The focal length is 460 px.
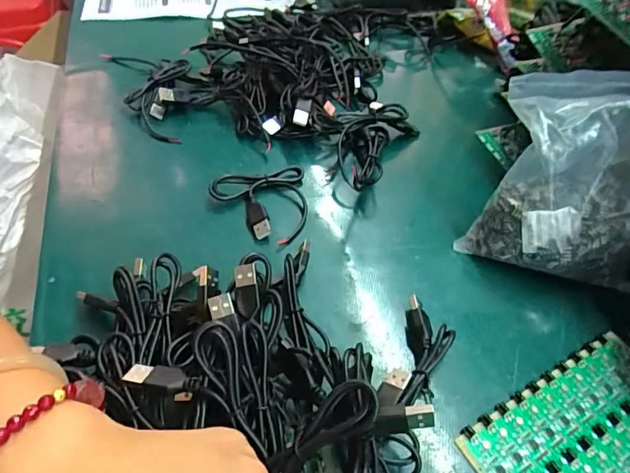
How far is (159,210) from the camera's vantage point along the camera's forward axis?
1.184 ft

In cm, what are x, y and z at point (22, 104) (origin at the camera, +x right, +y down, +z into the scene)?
(-41.4, -18.6, 64.3)

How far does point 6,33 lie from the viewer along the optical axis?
3.654ft

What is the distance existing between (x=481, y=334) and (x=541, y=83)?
0.581 feet

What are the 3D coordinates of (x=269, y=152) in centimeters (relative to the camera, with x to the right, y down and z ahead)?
(-4.2, -7.6, 41.4)

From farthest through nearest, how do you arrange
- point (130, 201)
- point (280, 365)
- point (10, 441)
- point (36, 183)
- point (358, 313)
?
1. point (36, 183)
2. point (130, 201)
3. point (358, 313)
4. point (280, 365)
5. point (10, 441)

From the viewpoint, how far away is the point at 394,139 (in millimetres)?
459

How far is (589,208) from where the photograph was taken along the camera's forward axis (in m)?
0.307

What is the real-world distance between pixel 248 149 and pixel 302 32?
0.124m

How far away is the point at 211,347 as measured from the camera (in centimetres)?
24.1

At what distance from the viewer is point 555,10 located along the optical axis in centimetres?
43.1

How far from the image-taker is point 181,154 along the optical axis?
1.340 feet

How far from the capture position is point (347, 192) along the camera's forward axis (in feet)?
1.282

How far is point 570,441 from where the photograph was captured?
0.262 metres

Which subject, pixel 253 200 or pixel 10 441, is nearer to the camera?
pixel 10 441

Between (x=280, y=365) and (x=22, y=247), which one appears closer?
(x=280, y=365)

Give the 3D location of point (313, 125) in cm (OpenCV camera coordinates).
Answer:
(-0.1, -10.4, 42.3)

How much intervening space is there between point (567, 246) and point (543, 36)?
185 mm

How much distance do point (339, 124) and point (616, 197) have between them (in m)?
0.220

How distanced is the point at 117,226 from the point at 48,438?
0.639 ft

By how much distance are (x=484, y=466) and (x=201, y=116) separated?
14.90 inches

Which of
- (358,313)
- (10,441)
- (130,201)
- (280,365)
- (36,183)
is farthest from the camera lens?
(36,183)
